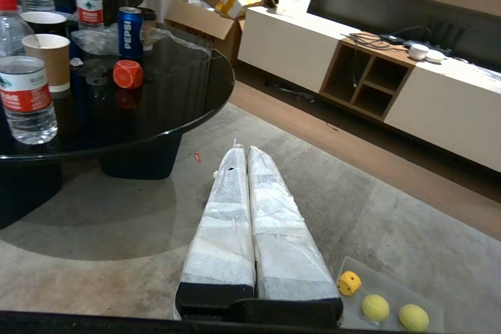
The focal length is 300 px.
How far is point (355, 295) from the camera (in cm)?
86.7
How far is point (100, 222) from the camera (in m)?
0.93
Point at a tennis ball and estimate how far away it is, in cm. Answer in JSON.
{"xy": [374, 306], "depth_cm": 79.4}
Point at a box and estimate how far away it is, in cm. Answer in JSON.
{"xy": [192, 19], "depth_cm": 211.8}
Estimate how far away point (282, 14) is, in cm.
183.9
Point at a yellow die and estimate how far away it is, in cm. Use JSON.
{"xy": [349, 281], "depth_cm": 84.7}
